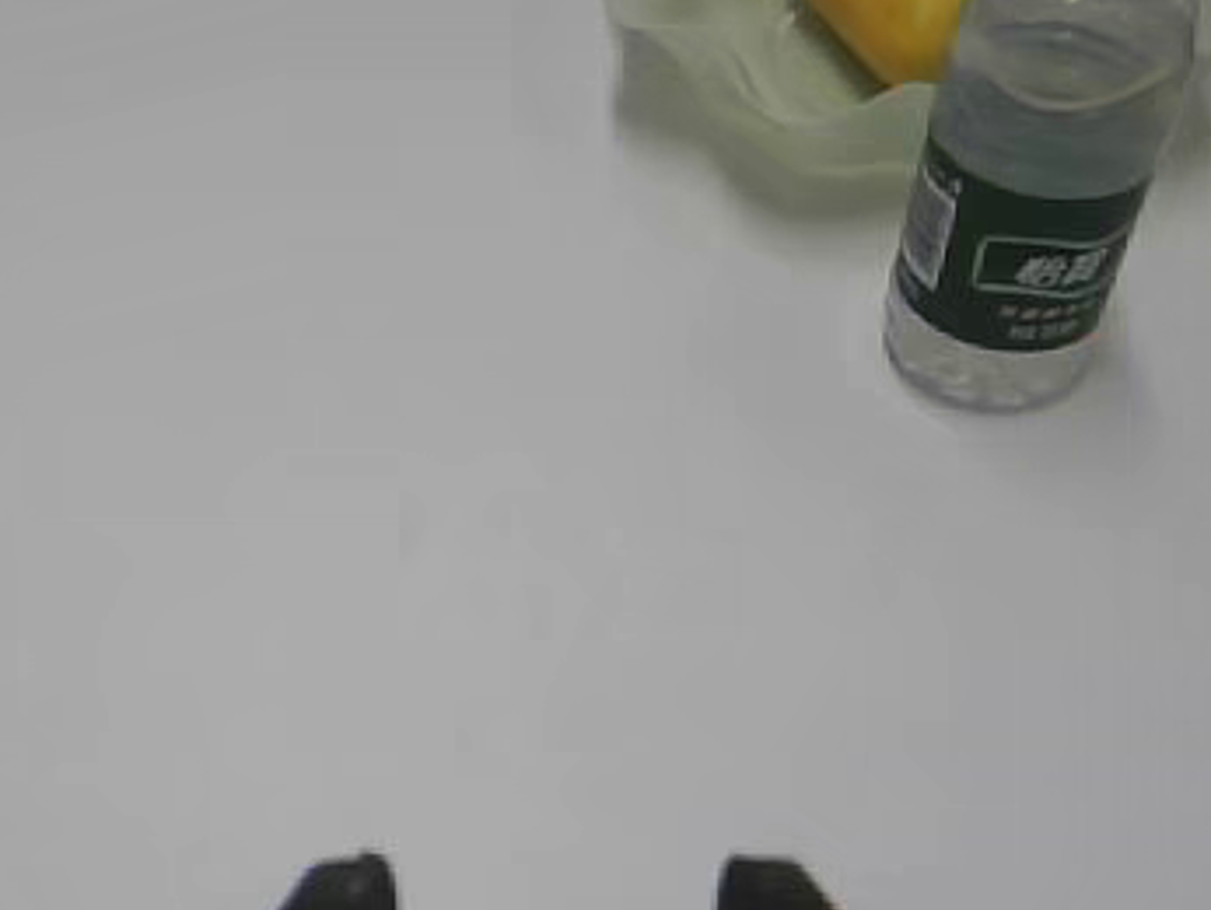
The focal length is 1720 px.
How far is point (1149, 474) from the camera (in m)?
0.463
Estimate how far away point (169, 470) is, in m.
0.462
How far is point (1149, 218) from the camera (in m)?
0.537
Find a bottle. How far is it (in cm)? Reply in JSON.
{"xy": [1076, 40], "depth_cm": 39.8}
